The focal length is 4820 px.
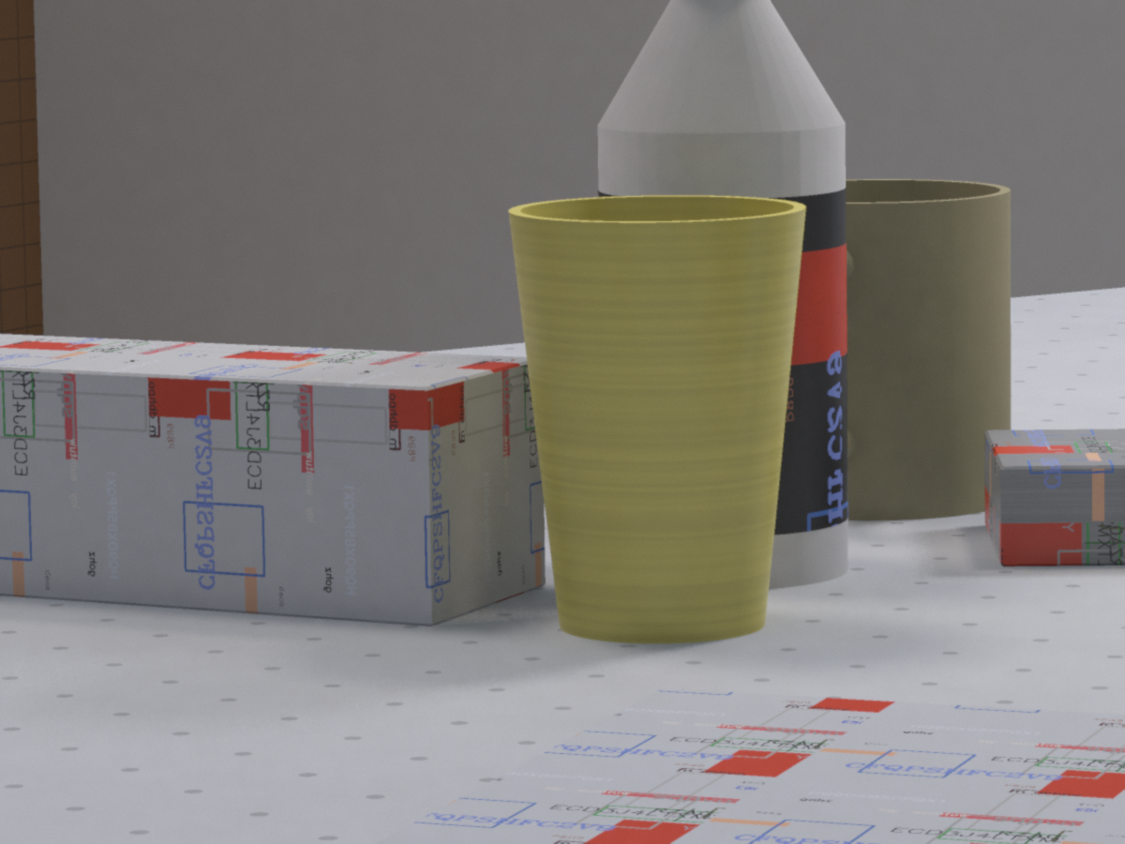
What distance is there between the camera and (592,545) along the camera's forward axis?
4.133ft

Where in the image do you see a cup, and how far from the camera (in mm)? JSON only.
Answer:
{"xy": [659, 404], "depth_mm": 1244}

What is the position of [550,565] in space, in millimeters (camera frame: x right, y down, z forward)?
(-3, 41, 1387)

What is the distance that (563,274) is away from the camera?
124.6 centimetres

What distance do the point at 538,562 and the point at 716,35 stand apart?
15.5 cm

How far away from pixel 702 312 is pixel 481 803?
0.213 meters

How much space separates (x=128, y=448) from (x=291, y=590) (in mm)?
62

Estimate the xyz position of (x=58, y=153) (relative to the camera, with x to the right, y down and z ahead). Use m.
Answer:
(-0.602, -0.321, 5.762)

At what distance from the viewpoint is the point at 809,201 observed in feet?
4.376

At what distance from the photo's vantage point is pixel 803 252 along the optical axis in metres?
1.334

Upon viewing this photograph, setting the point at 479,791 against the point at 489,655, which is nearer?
the point at 479,791

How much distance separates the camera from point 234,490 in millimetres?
1310

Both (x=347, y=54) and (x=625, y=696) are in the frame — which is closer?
(x=625, y=696)

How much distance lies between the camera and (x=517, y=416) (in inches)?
52.34

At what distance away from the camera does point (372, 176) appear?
18.175 ft

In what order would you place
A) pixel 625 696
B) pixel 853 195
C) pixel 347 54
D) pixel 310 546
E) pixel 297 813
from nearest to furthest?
pixel 297 813 < pixel 625 696 < pixel 310 546 < pixel 853 195 < pixel 347 54

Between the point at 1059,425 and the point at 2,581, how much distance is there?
457 mm

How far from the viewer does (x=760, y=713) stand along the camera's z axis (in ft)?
3.820
